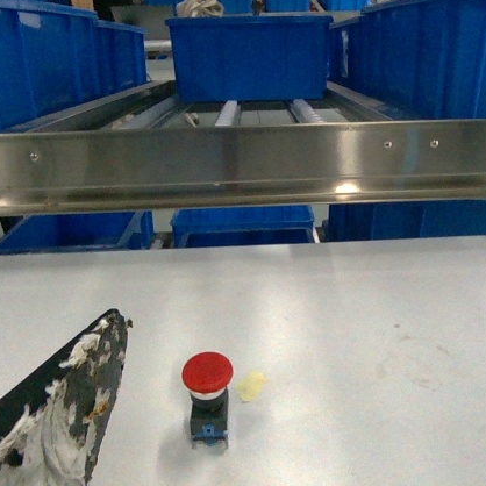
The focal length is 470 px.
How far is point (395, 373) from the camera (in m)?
0.438
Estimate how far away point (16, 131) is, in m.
0.582
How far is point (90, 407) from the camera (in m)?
0.082
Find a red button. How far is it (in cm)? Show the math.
Position in the image: (207, 372)
Endpoints: (183, 373), (233, 373)
Size in the image = 233 - 183 = 50 px
Physical size ≈ 3.7 cm
Distance from the camera = focal length · physical size / size in the image = 470 · 3.7 / 50 = 34.8 cm
